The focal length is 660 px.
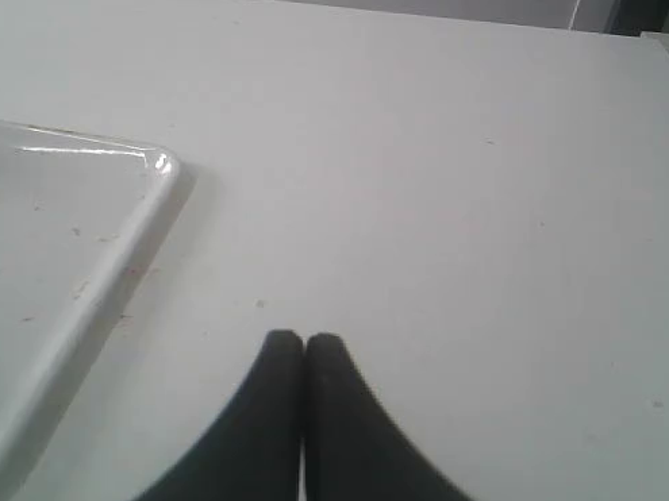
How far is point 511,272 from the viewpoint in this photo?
0.39 meters

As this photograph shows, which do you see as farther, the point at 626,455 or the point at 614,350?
the point at 614,350

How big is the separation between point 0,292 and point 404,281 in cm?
22.2

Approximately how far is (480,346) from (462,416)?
0.151 feet

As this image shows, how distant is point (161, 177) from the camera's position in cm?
45.1

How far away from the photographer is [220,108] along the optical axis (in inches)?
20.93

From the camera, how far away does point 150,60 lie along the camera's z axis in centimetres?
59.6

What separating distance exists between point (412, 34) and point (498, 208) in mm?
295

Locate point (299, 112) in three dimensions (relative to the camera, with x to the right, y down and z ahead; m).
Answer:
(-0.028, -0.112, 0.531)

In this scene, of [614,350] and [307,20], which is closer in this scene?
[614,350]

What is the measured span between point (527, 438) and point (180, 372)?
16.3cm

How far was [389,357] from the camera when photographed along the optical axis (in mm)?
340

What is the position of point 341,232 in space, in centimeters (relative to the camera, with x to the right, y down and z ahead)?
(0.4, -1.1, 41.5)

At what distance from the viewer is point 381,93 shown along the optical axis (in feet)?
1.85

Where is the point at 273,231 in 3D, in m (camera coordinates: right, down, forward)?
(-0.038, -0.012, 0.413)

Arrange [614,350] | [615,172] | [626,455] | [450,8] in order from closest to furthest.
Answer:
[626,455] → [614,350] → [615,172] → [450,8]

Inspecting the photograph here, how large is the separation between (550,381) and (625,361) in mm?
44

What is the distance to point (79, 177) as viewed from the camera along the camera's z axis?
0.45 meters

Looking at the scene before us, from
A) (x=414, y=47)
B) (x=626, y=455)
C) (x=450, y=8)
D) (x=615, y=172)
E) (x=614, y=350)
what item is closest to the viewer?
(x=626, y=455)

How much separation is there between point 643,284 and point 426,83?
271 millimetres

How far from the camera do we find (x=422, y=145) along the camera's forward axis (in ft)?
1.64

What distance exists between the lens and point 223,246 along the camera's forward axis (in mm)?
400
